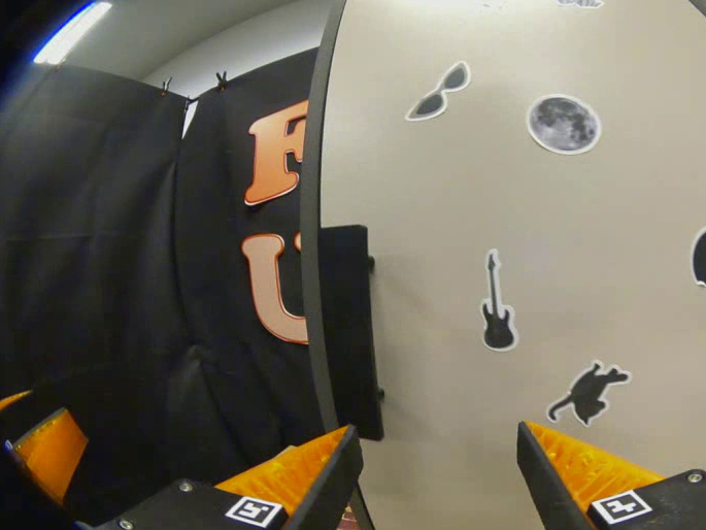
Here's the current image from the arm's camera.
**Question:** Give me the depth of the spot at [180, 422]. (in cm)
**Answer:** 78.8 centimeters

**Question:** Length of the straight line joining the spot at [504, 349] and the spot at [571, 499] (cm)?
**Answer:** 13.3 centimeters

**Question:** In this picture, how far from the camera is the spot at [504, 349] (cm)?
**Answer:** 18.4 centimeters

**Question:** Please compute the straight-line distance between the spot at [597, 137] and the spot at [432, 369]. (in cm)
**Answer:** 21.0 centimeters

